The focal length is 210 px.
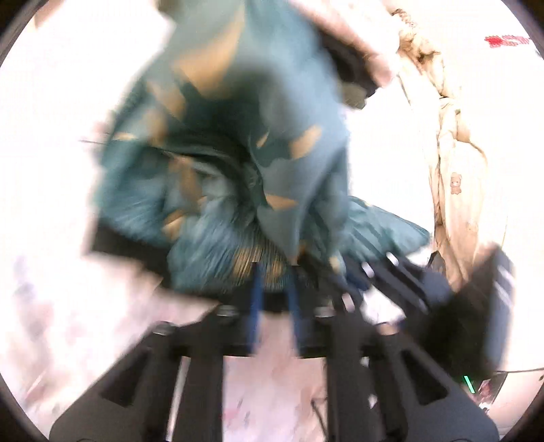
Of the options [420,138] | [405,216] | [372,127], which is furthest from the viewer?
[420,138]

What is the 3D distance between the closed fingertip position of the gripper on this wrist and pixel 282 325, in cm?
8.4

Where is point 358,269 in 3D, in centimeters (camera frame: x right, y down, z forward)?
(6.4, 3.7, 14.5)

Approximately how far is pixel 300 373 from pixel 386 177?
33.9 centimetres

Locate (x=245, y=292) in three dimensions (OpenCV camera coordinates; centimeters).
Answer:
(-1.2, 3.3, 9.3)

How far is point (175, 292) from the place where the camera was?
123 millimetres

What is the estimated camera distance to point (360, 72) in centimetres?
20.5

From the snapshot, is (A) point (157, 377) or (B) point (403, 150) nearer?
(A) point (157, 377)

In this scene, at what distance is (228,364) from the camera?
14.8 centimetres

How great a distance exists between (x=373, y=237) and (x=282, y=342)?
13.0 cm

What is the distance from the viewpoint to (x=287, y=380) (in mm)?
183

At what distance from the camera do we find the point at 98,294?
88 millimetres

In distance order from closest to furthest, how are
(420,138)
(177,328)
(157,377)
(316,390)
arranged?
(157,377), (177,328), (316,390), (420,138)

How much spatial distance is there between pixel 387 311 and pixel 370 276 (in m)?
0.251

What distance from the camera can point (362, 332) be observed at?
0.212 feet

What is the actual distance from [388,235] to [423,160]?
2.053 ft

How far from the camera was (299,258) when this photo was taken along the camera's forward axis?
0.139 m

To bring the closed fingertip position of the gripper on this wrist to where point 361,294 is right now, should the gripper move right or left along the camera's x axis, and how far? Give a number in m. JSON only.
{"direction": "right", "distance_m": 0.064}

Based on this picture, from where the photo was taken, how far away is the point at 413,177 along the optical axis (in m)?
0.453

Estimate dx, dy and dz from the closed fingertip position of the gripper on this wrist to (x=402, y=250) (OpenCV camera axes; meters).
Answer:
(0.111, -0.009, 0.023)

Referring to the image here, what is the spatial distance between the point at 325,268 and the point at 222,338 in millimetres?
89

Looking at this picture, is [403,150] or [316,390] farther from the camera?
[403,150]

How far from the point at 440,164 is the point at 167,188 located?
809 mm

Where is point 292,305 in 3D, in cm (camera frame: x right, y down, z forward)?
(0.9, 3.9, 9.0)

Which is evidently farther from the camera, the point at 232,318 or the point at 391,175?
the point at 391,175

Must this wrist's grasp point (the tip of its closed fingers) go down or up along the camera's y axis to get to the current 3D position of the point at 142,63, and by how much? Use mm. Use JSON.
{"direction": "up", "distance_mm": 157}

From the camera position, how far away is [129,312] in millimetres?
100
